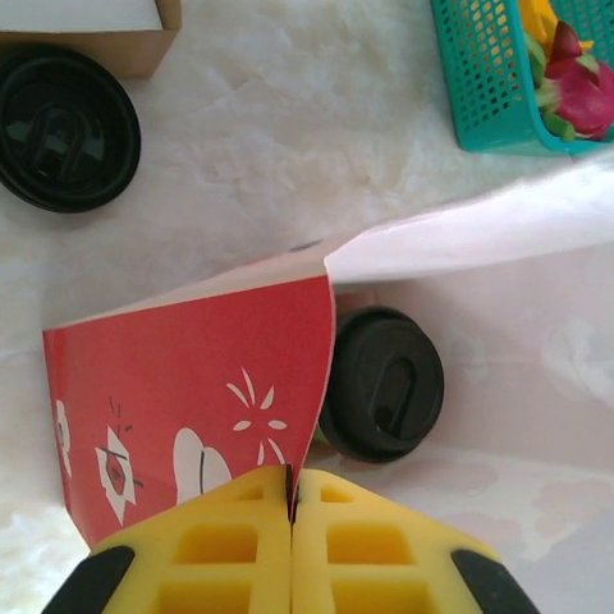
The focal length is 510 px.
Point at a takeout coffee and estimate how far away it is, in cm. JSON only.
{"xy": [381, 383], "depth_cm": 26.7}
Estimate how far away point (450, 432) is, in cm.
29.4
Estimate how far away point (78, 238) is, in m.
0.320
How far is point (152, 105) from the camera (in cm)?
35.7
